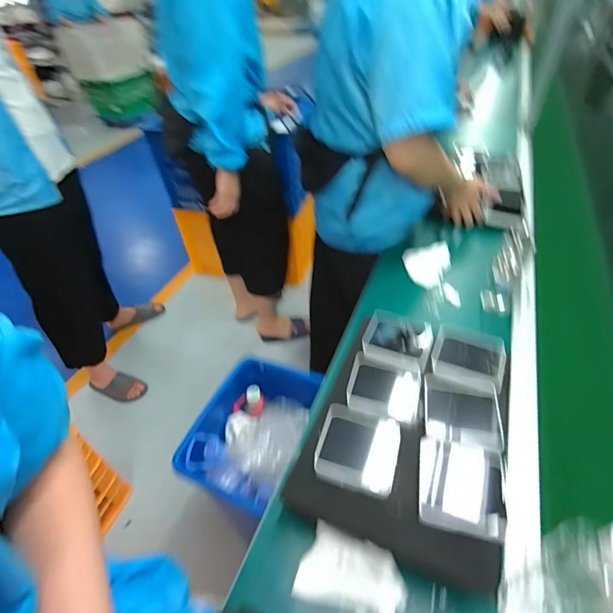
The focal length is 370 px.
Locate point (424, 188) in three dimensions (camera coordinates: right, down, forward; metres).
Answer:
(0.271, -0.271, 0.850)

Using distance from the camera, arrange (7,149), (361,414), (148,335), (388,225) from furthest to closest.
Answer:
1. (148,335)
2. (7,149)
3. (388,225)
4. (361,414)

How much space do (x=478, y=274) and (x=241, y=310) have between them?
1.237 m

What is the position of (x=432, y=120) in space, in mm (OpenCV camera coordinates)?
(215, -317, 633)

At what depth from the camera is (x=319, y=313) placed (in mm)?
1119

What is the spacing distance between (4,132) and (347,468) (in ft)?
4.028

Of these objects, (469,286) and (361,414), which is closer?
(361,414)

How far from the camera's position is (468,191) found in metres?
0.893

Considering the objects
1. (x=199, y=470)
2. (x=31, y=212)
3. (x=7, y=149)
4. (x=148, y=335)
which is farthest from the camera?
(x=148, y=335)

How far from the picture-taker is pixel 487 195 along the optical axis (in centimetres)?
101.7

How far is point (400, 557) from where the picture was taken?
45.2 cm

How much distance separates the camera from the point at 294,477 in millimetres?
493

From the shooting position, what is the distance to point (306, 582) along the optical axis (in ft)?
1.485

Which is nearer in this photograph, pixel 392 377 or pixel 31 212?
pixel 392 377

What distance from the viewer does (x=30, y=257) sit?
4.256ft

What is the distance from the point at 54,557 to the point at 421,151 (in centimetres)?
79.5

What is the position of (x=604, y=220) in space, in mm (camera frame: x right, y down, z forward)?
(1396, -405, 1743)

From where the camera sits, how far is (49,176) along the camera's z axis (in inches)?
45.39

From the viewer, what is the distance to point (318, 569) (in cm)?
45.9

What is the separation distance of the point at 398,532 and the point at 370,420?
0.135m

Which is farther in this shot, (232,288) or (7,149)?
(232,288)

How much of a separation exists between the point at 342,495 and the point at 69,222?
4.124 ft

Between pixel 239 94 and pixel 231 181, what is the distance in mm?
258
